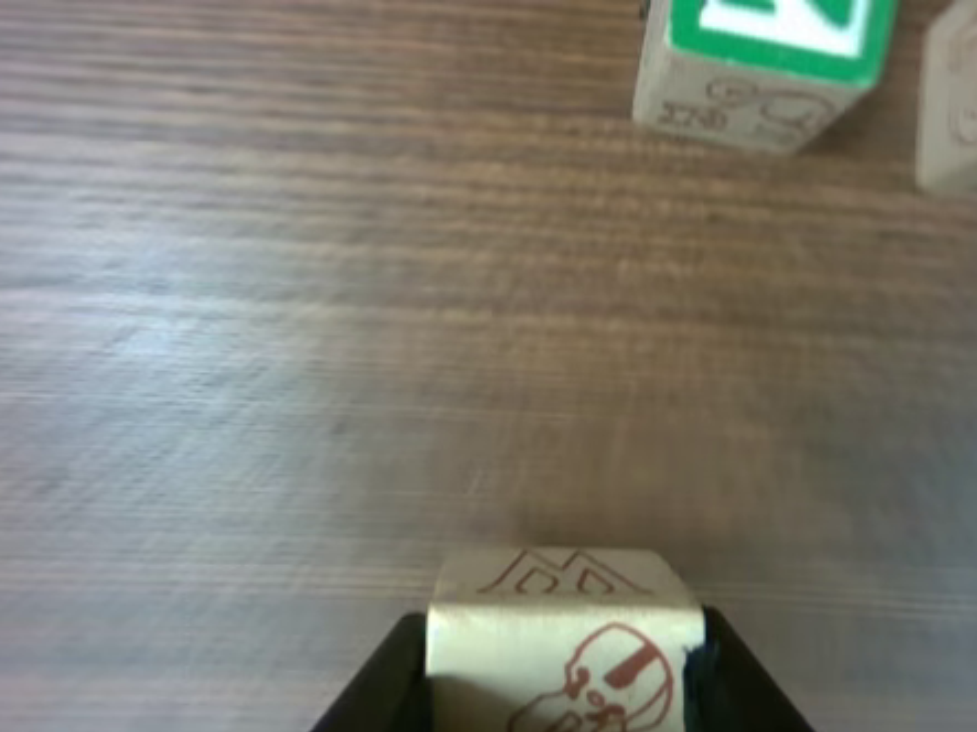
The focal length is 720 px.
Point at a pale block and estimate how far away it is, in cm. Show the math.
Location: (565, 625)
Endpoints: (426, 671), (682, 671)
Size in the image = 682 - 426 = 256 px
Physical size ≈ 2.8 cm
Depth = focal length * physical size / size in the image = 720 * 2.8 / 256 = 7.9 cm
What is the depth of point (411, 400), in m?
0.13
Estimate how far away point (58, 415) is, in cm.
12.4
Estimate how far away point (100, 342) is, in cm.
12.4
